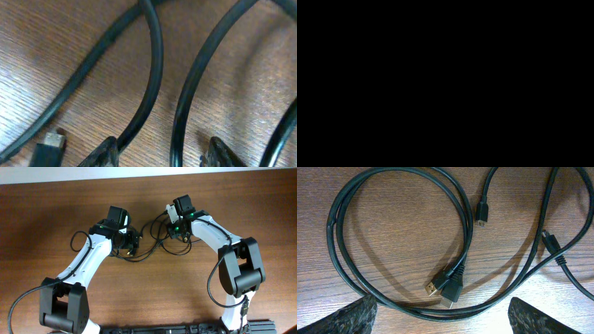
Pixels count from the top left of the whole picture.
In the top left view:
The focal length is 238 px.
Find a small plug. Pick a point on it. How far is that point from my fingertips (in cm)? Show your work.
Where the fingertips would meet: at (160, 155), depth ≈ 9.5 cm
Small plug: at (46, 156), depth ≈ 13.1 cm
Forward = object depth - fingertip depth = 13.1 - 9.5 = 3.6 cm
Right of the fingertips ≈ -6.3 cm
Down from the fingertips ≈ 1.4 cm
Total distance = √(forward² + right² + down²) = √(3.6² + (-6.3)² + 1.4²) = 7.4 cm
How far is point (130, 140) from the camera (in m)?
0.130
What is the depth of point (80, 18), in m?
0.134
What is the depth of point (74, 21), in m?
0.134
